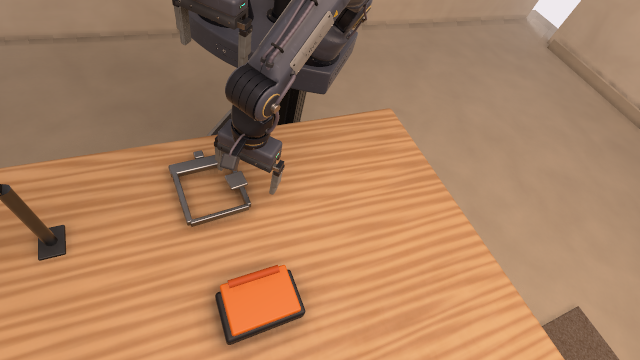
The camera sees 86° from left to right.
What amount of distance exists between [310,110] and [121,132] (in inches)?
40.07

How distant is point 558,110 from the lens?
8.711 feet

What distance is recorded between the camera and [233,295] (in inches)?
22.91

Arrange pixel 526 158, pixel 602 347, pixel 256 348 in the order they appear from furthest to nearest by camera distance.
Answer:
pixel 526 158
pixel 602 347
pixel 256 348

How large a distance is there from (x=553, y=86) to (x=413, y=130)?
1569 millimetres

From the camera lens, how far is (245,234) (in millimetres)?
697

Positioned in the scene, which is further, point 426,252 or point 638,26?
point 638,26

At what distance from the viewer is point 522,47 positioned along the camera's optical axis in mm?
3143

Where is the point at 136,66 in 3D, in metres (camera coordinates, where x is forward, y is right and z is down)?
(2.002, -1.064, -0.658)

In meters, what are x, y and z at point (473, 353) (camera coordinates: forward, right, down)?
(0.653, 0.290, 0.328)

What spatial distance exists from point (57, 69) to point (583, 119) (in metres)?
3.536

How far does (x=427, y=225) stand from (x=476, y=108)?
195.7 cm

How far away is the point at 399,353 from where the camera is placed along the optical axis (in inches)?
24.62

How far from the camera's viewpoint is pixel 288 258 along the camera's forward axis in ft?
2.253

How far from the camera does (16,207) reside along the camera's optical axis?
503 mm

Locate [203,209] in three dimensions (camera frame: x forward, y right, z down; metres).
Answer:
(0.710, -0.240, 0.061)

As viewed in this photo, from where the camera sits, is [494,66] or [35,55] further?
[494,66]

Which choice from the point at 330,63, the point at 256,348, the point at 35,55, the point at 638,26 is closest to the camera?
the point at 256,348

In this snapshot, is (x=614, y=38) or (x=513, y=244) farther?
(x=614, y=38)

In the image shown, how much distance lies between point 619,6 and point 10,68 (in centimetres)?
419.1

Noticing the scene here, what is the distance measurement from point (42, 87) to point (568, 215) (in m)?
2.973

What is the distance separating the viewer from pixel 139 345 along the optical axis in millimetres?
551

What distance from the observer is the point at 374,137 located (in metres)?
0.937
